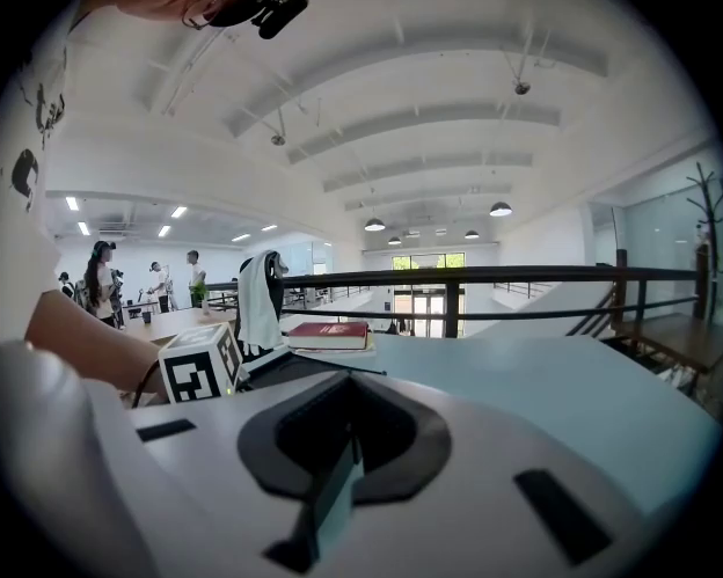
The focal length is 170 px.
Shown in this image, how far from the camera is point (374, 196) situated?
16.869ft

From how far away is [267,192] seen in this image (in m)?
2.979

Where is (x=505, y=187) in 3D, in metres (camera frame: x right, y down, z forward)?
(4.404, -3.096, 4.004)

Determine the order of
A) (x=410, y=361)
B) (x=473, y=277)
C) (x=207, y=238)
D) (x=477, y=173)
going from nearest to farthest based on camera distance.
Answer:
(x=410, y=361), (x=473, y=277), (x=477, y=173), (x=207, y=238)

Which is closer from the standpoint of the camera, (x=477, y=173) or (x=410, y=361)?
(x=410, y=361)

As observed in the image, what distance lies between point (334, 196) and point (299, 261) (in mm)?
2311

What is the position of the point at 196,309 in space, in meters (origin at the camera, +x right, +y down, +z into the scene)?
(-1.733, 0.223, 1.426)

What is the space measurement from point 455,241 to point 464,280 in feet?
19.117

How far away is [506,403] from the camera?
24.7 centimetres

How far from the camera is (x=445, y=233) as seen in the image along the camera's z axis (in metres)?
5.693

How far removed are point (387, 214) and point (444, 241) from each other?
220.9 cm

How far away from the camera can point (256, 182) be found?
2.731 m

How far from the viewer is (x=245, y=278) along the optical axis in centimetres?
82.1

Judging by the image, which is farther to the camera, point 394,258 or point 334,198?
point 394,258

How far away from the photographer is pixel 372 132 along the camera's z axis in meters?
2.612

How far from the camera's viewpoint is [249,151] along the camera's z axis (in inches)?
96.46

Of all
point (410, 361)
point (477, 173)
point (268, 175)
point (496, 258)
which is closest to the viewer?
point (410, 361)

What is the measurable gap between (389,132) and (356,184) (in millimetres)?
1747

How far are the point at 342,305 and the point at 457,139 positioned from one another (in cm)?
512.1

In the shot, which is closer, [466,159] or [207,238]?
[466,159]

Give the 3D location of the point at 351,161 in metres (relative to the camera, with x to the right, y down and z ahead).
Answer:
(-0.227, -3.028, 3.614)

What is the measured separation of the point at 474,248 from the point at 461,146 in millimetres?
3404

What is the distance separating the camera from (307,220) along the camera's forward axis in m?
4.081
